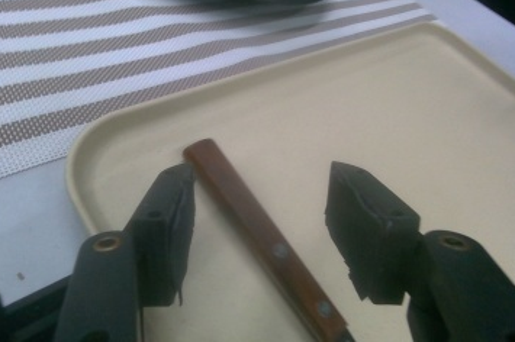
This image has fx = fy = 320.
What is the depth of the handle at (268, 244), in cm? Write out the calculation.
True size: about 1.4 cm
Edges: (255, 255), (282, 235)
Size in the image = sqrt((282 - 255)^2 + (255 - 235)^2) = 34 px
Distance from the camera = focal length * true size / size in the image = 320 * 1.4 / 34 = 13.2 cm
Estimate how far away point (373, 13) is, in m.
0.321
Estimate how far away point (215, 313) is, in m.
0.118
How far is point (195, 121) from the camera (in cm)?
16.6
